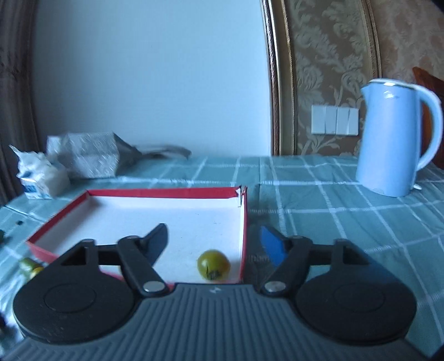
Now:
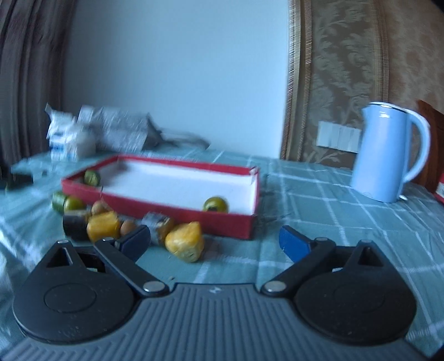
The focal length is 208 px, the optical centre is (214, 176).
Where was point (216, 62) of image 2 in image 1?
[184, 57]
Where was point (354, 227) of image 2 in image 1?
[371, 250]
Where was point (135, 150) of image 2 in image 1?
[109, 175]
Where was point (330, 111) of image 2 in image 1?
[322, 93]
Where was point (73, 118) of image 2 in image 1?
[39, 154]
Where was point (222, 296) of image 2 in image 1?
on the gripper
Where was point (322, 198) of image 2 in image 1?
[328, 209]
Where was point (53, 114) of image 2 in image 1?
[19, 153]
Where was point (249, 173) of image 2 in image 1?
[235, 193]
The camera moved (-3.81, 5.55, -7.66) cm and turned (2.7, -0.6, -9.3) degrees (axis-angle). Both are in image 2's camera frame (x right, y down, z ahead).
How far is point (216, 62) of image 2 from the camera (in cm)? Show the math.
Same point in image 1: (184, 57)
Lens distortion: too large to triangulate
Estimated depth ≈ 74.6 cm
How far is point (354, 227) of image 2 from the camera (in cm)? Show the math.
Same point in image 1: (371, 250)
Lens distortion: too large to triangulate
Estimated depth ≈ 27.3 cm
